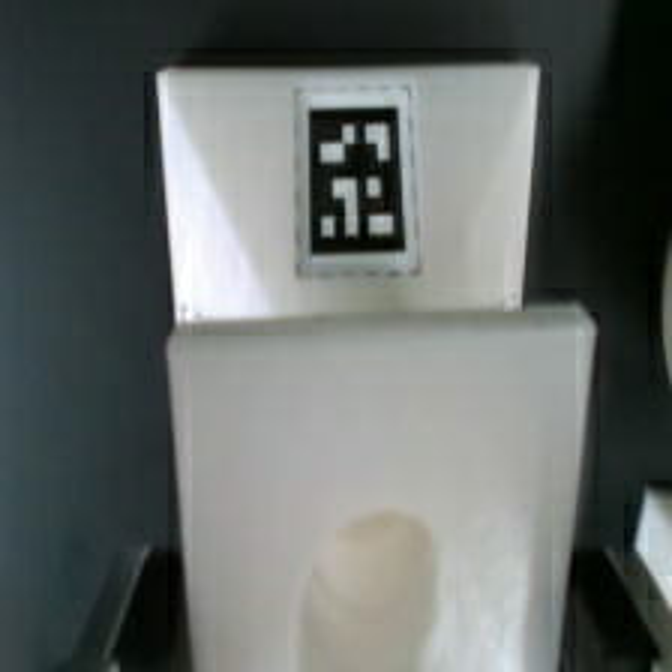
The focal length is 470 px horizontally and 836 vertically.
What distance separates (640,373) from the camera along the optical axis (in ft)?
0.45

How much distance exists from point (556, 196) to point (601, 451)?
0.05 meters

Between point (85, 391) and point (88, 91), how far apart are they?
0.147ft

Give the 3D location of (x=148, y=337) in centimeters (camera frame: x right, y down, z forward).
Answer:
(-5.1, 0.1, 12.6)

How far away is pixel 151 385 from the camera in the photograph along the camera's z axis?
129 mm

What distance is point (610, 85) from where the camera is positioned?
0.396 feet

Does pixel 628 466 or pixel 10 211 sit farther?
pixel 628 466

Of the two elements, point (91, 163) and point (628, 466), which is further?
point (628, 466)

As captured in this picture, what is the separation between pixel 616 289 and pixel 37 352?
0.16 m

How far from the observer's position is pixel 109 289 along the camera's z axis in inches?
4.88

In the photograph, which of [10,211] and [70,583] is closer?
[10,211]

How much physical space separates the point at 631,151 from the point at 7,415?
0.559 feet

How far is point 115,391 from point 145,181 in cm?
3.4

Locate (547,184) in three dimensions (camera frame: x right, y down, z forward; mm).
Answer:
(54, -22, 125)

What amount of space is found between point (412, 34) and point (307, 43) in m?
0.03

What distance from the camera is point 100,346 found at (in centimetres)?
12.7

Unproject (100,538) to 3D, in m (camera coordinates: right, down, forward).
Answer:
(-0.069, 0.034, 0.137)

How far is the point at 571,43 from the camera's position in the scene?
118 millimetres

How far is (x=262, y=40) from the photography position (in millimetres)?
114

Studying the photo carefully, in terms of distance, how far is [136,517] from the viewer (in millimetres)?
137

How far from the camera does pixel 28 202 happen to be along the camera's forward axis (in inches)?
4.66
